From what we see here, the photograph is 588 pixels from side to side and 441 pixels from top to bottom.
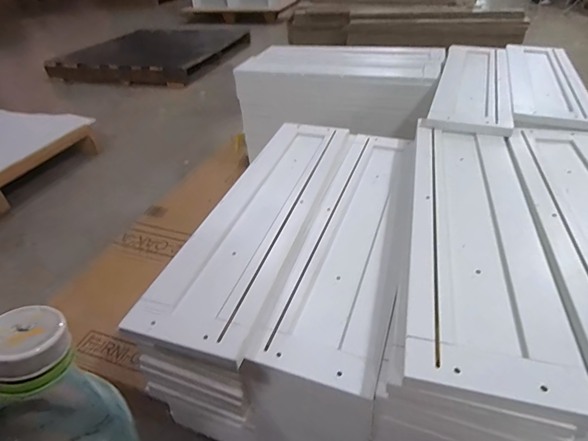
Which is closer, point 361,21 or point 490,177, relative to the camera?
point 490,177

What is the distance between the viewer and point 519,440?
31.5 centimetres

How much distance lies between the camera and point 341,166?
669 mm

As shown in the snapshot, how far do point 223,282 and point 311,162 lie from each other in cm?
30.5

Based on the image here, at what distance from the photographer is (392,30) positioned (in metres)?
1.740

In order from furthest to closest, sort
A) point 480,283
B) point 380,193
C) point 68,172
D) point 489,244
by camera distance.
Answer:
point 68,172, point 380,193, point 489,244, point 480,283

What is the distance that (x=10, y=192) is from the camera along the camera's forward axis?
142.8 cm

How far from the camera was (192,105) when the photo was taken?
2.023 meters

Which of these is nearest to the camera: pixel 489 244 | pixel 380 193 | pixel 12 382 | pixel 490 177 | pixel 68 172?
pixel 12 382

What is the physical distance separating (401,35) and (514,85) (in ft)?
3.627

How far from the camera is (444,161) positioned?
23.17 inches

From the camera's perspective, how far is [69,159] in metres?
1.520

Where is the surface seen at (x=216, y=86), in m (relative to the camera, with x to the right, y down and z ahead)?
(-0.431, -0.746, 2.081)

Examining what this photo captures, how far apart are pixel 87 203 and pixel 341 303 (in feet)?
3.607

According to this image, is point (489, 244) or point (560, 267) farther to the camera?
point (489, 244)

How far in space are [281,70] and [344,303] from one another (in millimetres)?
781

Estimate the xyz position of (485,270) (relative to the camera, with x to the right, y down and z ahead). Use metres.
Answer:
(0.208, 0.054, 0.405)

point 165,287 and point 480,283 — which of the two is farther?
point 165,287

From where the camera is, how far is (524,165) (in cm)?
56.9

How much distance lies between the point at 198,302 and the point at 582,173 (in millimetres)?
581

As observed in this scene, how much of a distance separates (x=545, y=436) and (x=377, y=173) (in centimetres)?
44.7

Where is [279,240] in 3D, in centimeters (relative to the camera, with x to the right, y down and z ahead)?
(-2.0, 2.8, 50.4)

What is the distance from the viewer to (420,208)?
0.491m
